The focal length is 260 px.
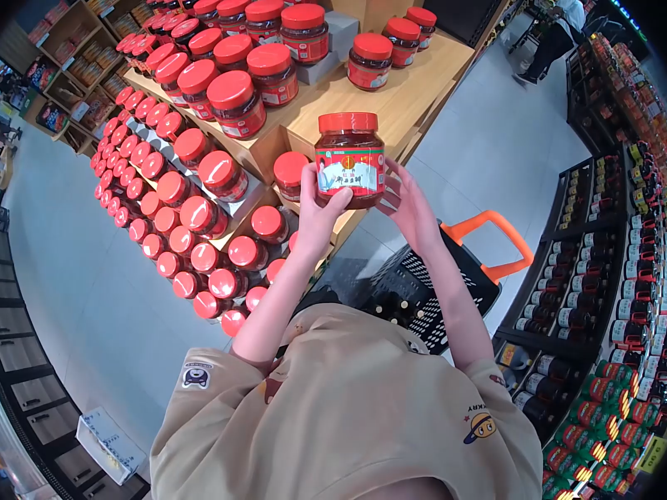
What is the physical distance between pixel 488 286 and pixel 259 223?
2.750ft

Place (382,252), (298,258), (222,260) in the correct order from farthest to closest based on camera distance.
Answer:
(382,252), (222,260), (298,258)

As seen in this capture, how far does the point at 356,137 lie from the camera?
277 millimetres

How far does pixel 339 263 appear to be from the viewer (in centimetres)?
142.9

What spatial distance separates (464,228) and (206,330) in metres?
1.280

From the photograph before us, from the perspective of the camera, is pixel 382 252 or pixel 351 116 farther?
pixel 382 252

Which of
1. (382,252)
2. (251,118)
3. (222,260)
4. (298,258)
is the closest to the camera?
(298,258)

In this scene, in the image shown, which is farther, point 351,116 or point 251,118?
point 251,118

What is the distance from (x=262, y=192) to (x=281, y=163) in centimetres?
12.8

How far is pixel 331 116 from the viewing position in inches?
10.32

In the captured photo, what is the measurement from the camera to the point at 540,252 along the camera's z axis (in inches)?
56.35

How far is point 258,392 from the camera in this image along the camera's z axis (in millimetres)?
245

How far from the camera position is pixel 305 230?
0.314 meters

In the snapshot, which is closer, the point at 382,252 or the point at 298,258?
the point at 298,258

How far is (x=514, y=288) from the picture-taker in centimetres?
152.7

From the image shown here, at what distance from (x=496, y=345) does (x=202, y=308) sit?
66.17 inches

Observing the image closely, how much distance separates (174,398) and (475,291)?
1025mm

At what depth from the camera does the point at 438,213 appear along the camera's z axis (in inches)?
58.59

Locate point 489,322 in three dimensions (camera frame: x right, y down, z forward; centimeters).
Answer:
(110.5, 49.3, 150.3)

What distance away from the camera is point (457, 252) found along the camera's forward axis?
860 mm

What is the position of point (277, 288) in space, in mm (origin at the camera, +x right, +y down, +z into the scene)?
(-73, 51, 331)

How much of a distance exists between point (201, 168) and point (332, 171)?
0.310m

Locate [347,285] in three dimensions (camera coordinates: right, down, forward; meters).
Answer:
(0.080, 0.195, 1.411)
